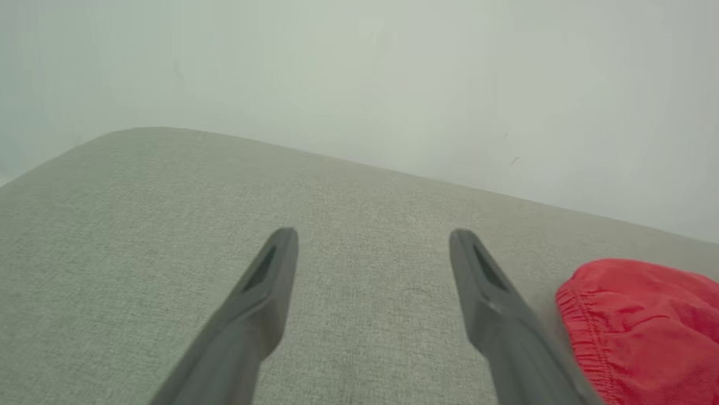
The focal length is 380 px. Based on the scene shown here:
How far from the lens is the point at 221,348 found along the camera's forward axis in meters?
0.07

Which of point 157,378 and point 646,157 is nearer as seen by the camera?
point 157,378

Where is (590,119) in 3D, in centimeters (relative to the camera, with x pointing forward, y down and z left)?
(63.9, -13.9, -38.8)

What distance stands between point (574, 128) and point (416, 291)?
0.53 m

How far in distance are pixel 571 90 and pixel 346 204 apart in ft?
1.55

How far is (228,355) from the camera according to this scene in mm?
67

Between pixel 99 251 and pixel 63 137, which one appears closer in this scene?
pixel 99 251

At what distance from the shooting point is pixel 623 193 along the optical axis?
69.4 centimetres

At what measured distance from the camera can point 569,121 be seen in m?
0.64

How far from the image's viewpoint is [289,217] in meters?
0.33

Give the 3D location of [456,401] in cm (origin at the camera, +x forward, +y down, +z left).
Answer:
(20.8, 11.3, -5.6)

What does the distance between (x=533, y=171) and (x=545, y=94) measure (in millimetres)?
135

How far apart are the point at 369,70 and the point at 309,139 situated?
0.15m

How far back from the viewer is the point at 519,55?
1.974 feet

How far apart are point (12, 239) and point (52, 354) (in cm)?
12.1

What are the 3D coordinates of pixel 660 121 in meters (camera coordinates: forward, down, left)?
(0.635, -0.137, -0.509)

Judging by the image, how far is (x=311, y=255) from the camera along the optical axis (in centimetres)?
28.9

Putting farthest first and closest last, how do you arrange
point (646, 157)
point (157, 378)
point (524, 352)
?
point (646, 157) → point (157, 378) → point (524, 352)

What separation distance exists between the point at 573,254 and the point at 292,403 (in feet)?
1.03

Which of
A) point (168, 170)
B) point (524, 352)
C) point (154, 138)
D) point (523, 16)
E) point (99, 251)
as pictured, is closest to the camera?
point (524, 352)

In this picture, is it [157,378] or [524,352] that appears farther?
[157,378]

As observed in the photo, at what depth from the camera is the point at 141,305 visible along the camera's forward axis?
0.23 m

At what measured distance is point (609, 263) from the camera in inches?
11.00
